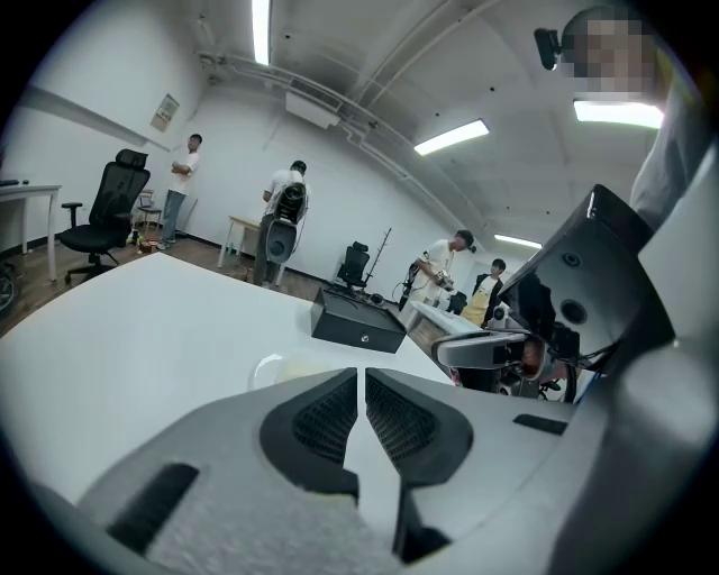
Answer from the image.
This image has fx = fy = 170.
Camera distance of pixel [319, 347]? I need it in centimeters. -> approximately 34.1 cm
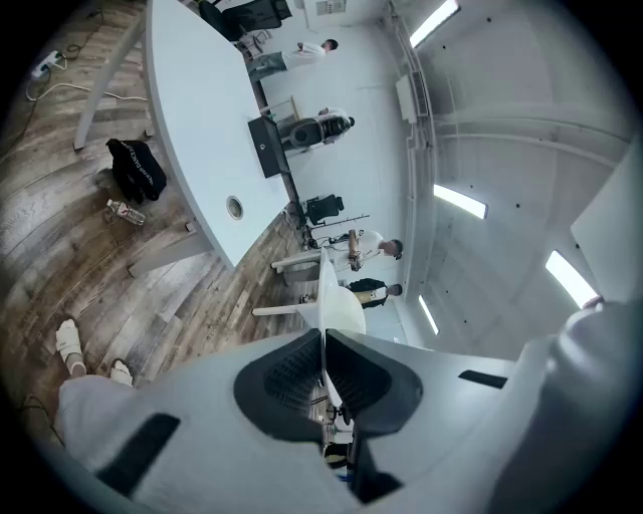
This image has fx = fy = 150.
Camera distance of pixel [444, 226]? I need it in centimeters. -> approximately 331.4 cm
